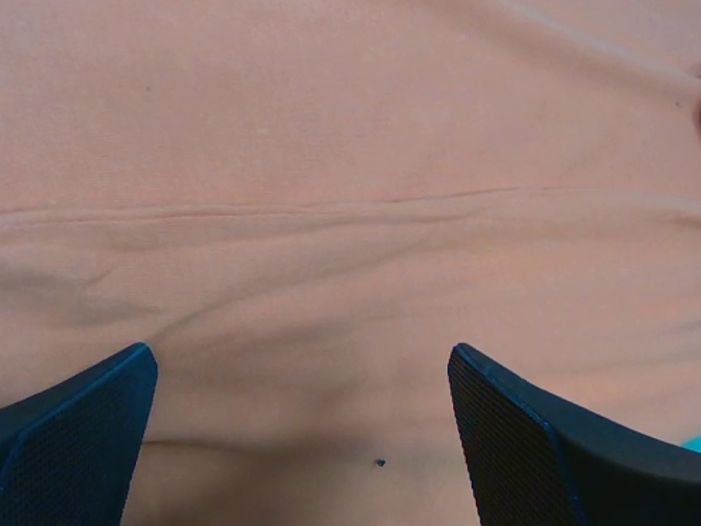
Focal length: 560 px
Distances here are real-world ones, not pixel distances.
### How far is the point at (102,260) away from the point at (142,43)? No need to be exact. Write numbers in words.
seven centimetres

### How far is the point at (412,43) away from the point at (663,348)? No need to be exact. Write numbers in words.
seventeen centimetres

### How far is the point at (684,84) away from the point at (551,302)? No need to be exact. Write numbers in words.
sixteen centimetres

### How far from the camera would you say the point at (412,43) is? No need to be exact. Write numbers in words.
twenty-two centimetres

### Say the depth of the point at (142,43). No need to be exact. Write numbers in words.
seventeen centimetres

